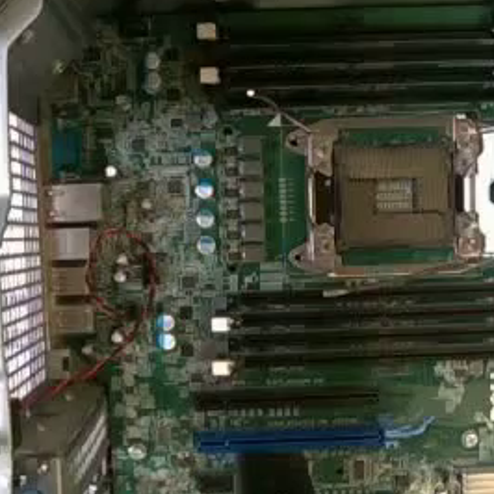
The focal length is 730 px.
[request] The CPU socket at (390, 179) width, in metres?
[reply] 0.080 metres.
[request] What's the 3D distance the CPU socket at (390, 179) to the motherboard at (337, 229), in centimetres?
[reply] 3.6 centimetres.
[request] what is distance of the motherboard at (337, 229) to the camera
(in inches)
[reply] 14.0 inches.
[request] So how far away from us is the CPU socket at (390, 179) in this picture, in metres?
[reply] 0.355 metres.
